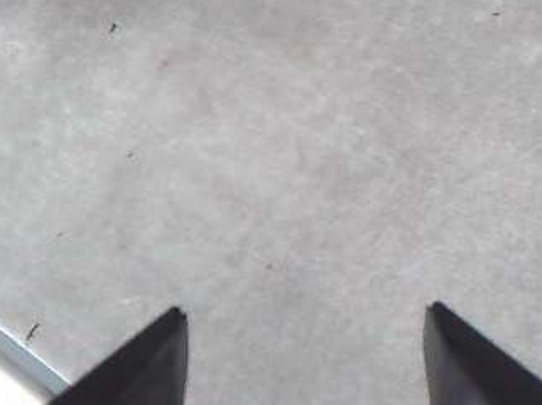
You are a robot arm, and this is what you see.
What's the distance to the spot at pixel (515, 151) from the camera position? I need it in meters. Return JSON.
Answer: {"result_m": 0.29}
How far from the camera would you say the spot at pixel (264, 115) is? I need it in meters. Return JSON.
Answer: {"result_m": 0.34}
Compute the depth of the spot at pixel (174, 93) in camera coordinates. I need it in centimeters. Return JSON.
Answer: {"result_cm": 37}
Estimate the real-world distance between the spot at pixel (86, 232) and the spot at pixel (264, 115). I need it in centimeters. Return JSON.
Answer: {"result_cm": 10}
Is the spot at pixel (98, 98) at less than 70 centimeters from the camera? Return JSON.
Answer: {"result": true}
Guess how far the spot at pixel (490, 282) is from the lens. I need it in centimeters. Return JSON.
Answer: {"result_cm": 28}
